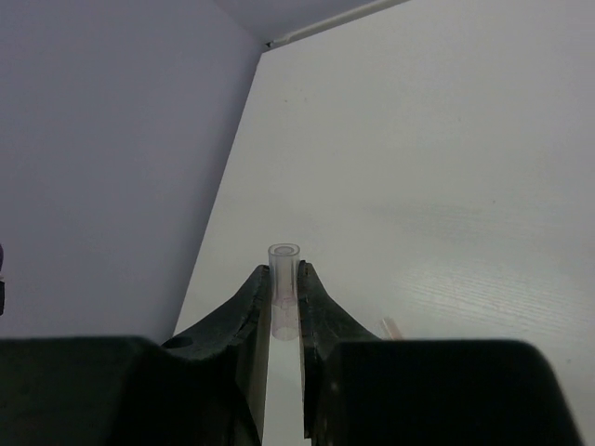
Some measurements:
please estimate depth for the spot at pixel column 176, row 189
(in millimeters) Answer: Looks like 700 millimeters.
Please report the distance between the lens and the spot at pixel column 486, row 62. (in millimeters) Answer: The camera is 425 millimeters from the spot at pixel column 486, row 62.
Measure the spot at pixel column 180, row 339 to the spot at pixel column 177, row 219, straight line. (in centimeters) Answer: Approximately 66.7 centimeters.
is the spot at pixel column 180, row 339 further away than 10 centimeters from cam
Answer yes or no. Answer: No
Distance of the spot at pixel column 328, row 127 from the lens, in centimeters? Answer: It's about 57.4 centimeters away.
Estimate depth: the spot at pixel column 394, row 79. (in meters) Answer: About 0.513 meters from the camera.
